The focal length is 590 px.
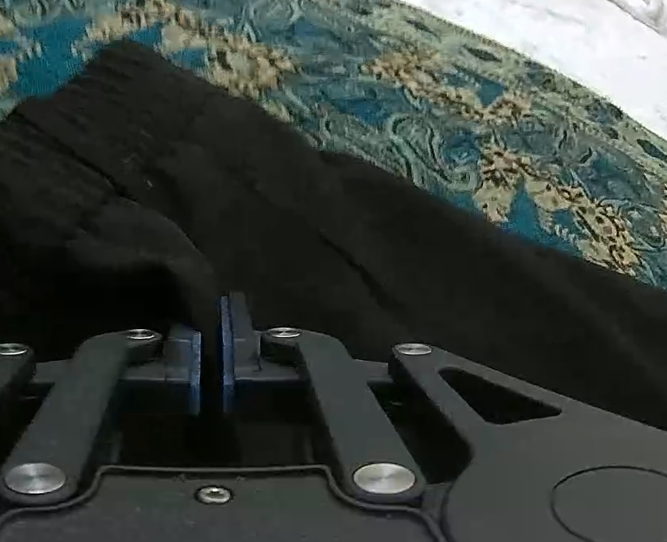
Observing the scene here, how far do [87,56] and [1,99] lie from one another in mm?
53

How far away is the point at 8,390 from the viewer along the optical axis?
0.077m

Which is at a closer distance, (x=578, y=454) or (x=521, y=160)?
(x=578, y=454)

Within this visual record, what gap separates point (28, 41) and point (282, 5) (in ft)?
0.623

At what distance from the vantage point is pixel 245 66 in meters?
0.306

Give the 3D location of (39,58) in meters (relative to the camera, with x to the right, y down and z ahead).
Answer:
(-0.137, -0.098, 0.242)

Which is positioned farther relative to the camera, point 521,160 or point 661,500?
point 521,160

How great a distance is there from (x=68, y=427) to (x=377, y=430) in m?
0.040

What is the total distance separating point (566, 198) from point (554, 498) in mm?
308

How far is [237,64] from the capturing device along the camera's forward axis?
303mm

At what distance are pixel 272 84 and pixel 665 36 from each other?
1002 millimetres

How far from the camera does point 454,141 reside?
0.331m

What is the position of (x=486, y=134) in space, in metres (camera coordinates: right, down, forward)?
(0.096, -0.080, 0.353)

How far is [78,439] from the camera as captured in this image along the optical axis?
67 millimetres

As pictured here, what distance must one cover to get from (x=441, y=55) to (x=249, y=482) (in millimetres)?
406

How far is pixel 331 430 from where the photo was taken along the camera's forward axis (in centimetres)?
7.5

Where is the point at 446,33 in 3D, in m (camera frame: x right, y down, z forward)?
(0.098, -0.186, 0.451)

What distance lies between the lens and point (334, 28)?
0.383 metres

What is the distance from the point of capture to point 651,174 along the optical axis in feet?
1.383

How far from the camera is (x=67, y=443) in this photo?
66 millimetres
